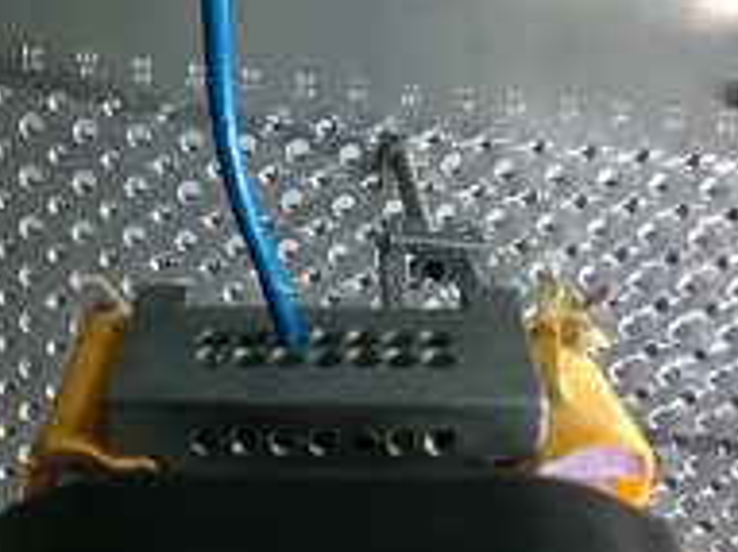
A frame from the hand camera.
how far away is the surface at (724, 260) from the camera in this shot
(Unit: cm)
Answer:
Approx. 46.7 centimeters
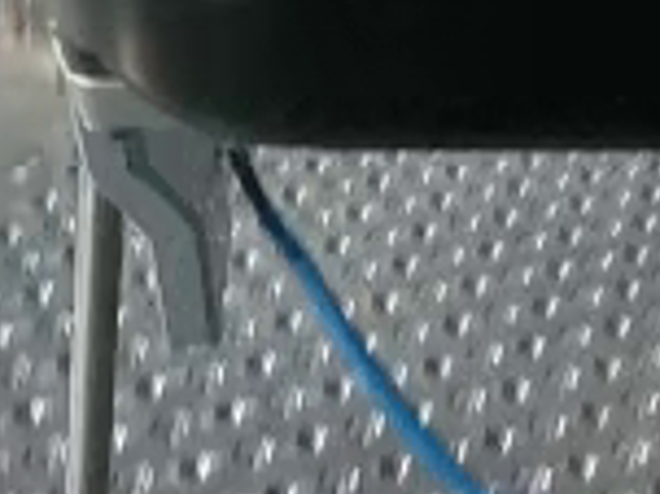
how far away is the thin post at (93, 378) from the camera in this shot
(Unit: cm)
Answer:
Approx. 24.2 centimeters
